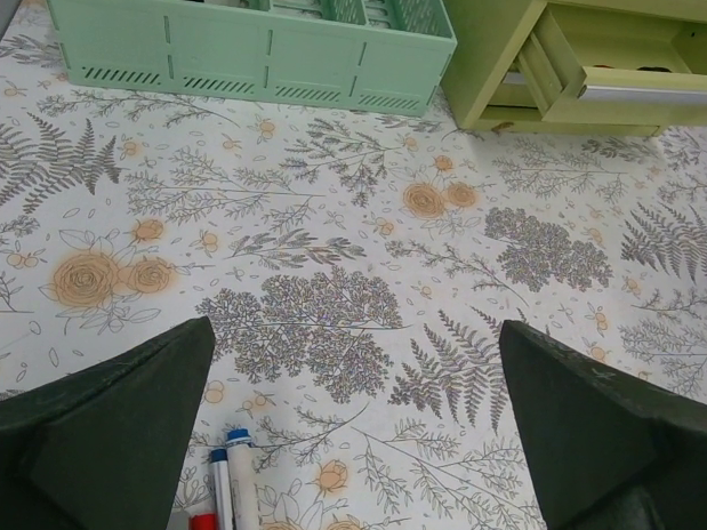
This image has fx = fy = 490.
Does the point at 384,233 fall at a range of less than 20 centimeters from the camera?
(A) No
(B) Yes
Answer:
A
Does the point at 528,435 fall at a range of less than 20 centimeters from the camera?
(A) No
(B) Yes
Answer:
B
Does the point at 82,34 fall at a range of less than 70 centimeters from the camera?
(A) No
(B) Yes
Answer:
B
Does the point at 74,494 fall at a range of less than 20 centimeters from the camera?
(A) Yes
(B) No
Answer:
A
Does the point at 160,322 fall at a range of less than 80 centimeters from the camera?
(A) No
(B) Yes
Answer:
B
Does the point at 112,498 fall at a range of less than 20 centimeters from the camera?
(A) Yes
(B) No
Answer:
A
quick q: the point at 268,213 under 60 centimeters from the cam?
(A) Yes
(B) No
Answer:
A
